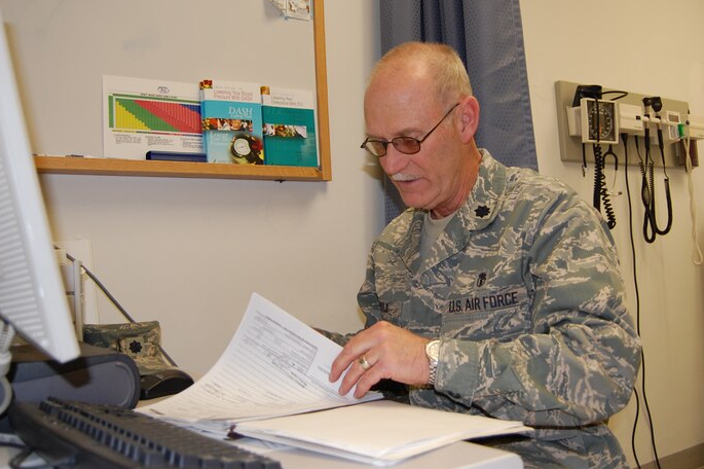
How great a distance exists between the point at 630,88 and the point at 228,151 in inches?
76.1

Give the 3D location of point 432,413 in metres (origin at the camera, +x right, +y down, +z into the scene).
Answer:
(0.10, 0.22, 0.86)

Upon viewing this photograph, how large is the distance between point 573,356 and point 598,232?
0.92ft

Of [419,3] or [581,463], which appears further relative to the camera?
[419,3]

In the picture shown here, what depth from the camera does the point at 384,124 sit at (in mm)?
1450

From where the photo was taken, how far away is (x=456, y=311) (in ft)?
4.57

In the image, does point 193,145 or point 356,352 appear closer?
point 356,352

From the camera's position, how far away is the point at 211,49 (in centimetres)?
179

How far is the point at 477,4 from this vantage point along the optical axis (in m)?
1.95

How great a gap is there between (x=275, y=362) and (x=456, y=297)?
48 cm

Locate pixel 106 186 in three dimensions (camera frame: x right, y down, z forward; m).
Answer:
(-0.59, -0.12, 1.67)

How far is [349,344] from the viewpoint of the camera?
0.98 metres

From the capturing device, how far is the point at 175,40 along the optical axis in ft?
5.73

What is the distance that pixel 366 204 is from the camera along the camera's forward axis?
2.05 metres

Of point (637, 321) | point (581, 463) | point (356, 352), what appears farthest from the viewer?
point (637, 321)

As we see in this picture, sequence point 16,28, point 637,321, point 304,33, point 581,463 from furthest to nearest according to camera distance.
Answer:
point 637,321
point 304,33
point 16,28
point 581,463

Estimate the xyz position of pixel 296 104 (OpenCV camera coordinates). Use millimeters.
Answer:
(-154, -363, 1900)

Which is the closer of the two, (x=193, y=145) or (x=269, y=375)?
(x=269, y=375)

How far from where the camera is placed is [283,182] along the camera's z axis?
1.91 m

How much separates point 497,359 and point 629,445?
195 centimetres

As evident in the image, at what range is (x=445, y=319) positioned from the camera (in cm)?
141

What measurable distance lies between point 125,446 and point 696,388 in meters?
3.01

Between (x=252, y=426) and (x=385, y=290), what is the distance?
86 cm
